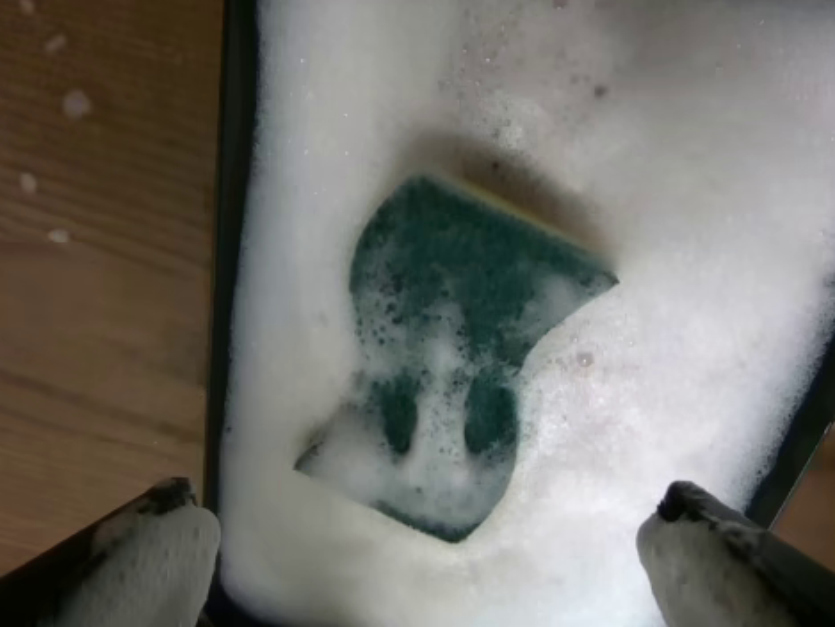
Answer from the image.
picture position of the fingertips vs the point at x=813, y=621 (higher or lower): Higher
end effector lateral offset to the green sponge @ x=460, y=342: Right by 1.1 centimetres
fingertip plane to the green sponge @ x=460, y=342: 9.2 centimetres
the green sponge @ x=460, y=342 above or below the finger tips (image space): Above
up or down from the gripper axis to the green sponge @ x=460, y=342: Down
